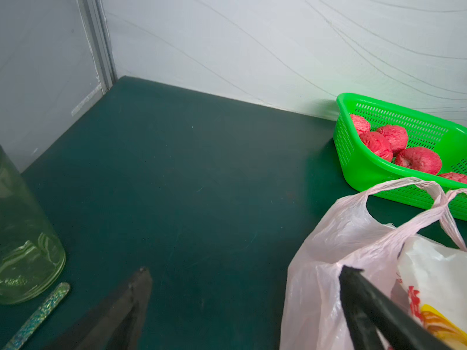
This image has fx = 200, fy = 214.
What distance lies between the bag near (348, 239) and the tips of the gripper? (Unit: cm)
=> 19.3 cm
